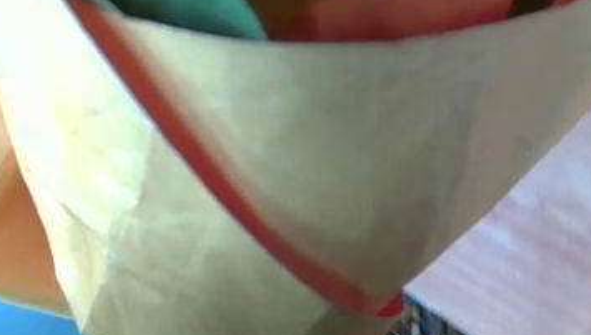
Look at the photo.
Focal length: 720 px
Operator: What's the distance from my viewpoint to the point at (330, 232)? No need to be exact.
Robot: Approx. 6 cm.
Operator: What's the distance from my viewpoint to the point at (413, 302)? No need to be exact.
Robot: Approx. 39 cm.
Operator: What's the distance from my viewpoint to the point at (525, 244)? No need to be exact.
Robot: Approx. 34 cm.
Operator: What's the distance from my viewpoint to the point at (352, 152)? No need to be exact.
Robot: Approx. 6 cm.
